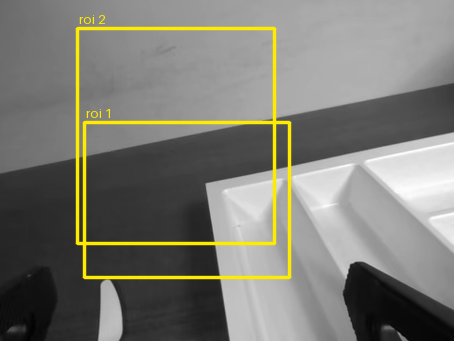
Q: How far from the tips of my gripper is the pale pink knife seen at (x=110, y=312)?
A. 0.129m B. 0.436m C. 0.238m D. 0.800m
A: C. 0.238m
